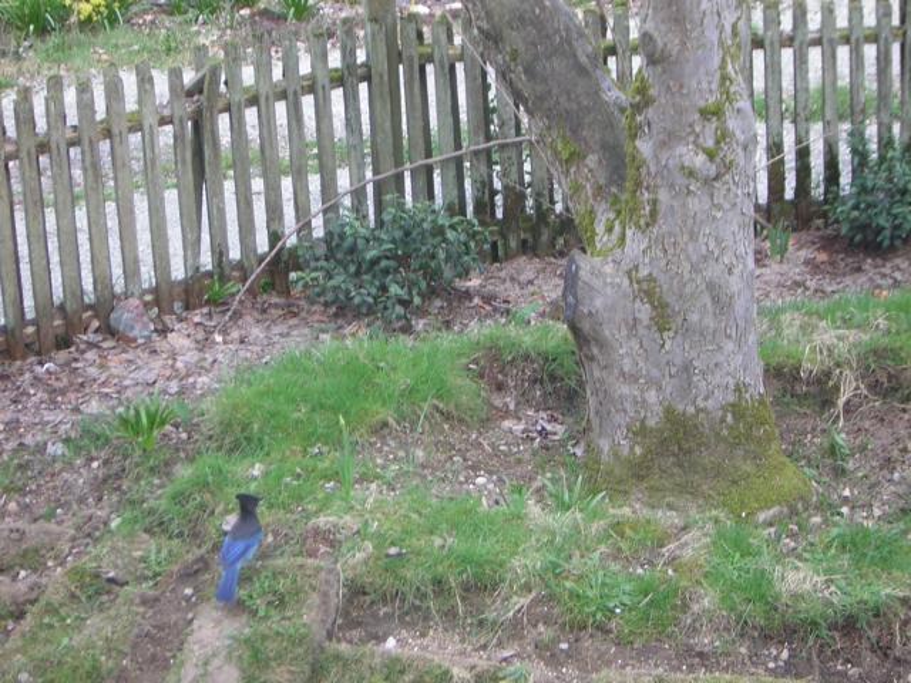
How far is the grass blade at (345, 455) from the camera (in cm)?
740.0
